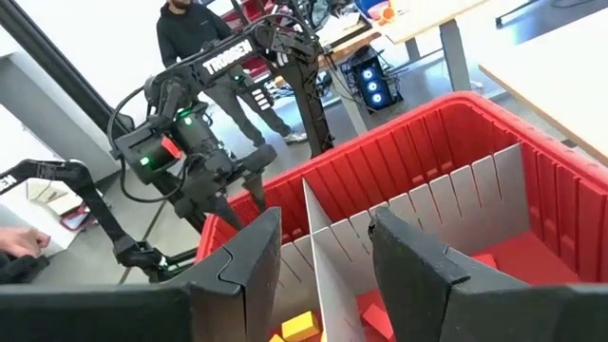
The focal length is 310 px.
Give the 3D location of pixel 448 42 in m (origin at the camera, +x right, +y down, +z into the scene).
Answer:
(0.930, -0.811, 1.946)

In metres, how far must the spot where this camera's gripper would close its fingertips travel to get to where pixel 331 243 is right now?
0.408

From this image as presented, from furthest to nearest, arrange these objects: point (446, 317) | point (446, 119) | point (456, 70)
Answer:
1. point (456, 70)
2. point (446, 119)
3. point (446, 317)

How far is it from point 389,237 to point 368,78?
9.446 feet

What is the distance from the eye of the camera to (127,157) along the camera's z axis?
446 mm

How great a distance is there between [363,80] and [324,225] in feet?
8.024

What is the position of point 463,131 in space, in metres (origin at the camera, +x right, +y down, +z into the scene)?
(0.306, -0.074, 0.586)

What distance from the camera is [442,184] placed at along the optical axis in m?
0.457

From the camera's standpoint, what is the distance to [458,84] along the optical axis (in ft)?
6.851

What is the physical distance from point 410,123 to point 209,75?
373 mm

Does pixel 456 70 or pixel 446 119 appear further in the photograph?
pixel 456 70

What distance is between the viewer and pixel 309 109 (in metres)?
0.637

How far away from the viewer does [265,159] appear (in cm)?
49.6

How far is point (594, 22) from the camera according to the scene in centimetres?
82.0

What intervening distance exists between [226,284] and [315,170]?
54.8 centimetres

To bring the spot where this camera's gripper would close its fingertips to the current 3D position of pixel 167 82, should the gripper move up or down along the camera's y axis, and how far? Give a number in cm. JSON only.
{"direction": "up", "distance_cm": 15.0}

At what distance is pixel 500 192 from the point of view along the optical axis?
0.478 meters

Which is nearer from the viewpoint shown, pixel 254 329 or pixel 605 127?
pixel 254 329

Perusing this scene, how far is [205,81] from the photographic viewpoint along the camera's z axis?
1.595 feet

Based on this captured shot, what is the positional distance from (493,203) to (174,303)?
1.821ft

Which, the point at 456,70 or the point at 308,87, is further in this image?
the point at 456,70

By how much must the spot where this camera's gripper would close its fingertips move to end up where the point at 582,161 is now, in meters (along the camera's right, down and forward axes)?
(0.321, -0.030, 0.252)

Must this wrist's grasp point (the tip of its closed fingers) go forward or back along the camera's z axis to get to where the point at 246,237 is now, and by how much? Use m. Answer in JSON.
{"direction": "back", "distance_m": 0.029}

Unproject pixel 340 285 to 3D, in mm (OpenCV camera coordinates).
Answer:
(64, 192, 516)

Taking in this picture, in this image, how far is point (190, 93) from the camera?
47.1cm

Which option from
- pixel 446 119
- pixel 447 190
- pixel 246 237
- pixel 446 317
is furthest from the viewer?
pixel 446 119

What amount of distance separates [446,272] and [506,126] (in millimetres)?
500
